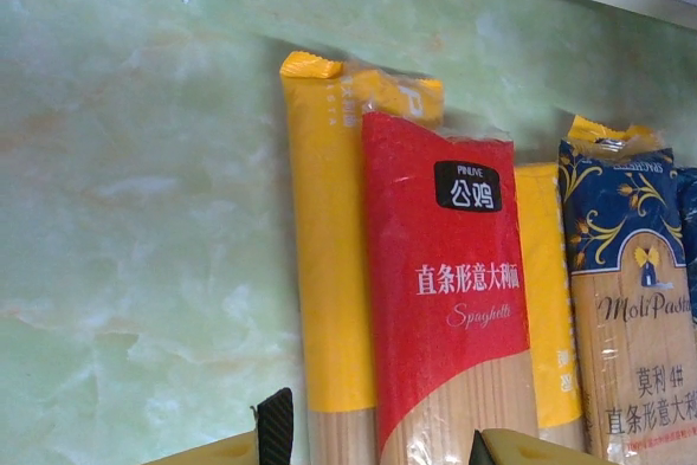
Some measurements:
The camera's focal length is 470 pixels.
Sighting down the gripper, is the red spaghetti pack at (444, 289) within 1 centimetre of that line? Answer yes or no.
no
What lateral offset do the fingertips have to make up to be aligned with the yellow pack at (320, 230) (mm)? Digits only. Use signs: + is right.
-28
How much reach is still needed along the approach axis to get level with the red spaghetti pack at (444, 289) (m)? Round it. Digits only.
0.09
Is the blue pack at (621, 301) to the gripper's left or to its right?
right
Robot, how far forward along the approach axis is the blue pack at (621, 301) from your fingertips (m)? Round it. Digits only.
0.13
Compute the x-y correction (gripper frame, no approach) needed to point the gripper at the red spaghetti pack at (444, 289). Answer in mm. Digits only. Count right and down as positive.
[23, 23]
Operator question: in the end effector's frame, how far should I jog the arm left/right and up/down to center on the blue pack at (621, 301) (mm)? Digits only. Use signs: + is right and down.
[121, 54]
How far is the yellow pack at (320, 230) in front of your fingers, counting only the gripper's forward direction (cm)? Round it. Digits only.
11
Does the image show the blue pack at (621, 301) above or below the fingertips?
above
